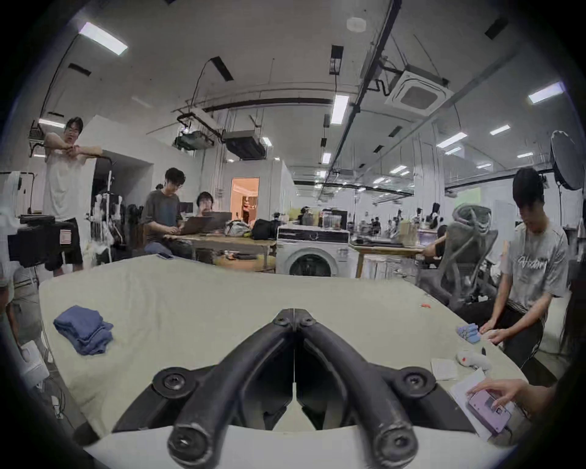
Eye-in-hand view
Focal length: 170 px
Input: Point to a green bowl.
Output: The camera can't see the green bowl from here.
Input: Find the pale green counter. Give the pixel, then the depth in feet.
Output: (197, 291), 2.3 feet
